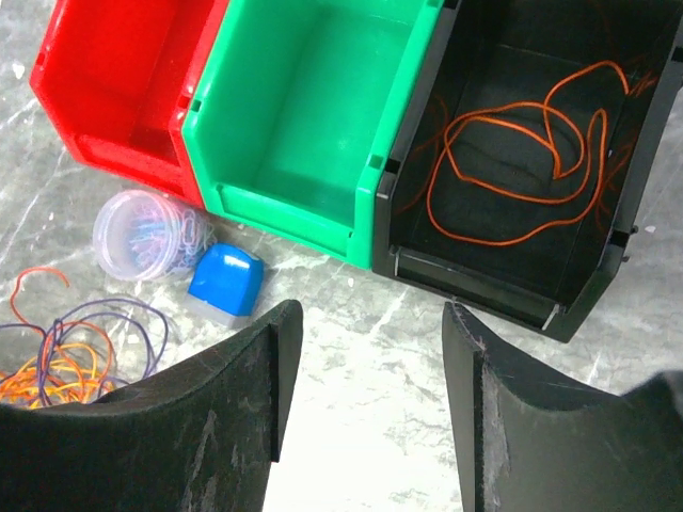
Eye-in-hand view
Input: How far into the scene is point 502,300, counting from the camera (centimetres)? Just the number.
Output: 24.9
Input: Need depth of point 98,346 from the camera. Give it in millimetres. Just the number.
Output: 379
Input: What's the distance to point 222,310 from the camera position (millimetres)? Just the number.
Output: 322
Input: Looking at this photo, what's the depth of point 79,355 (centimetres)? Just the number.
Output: 38.4
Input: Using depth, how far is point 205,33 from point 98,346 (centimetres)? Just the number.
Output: 24.9
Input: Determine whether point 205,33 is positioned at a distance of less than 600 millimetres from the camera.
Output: yep
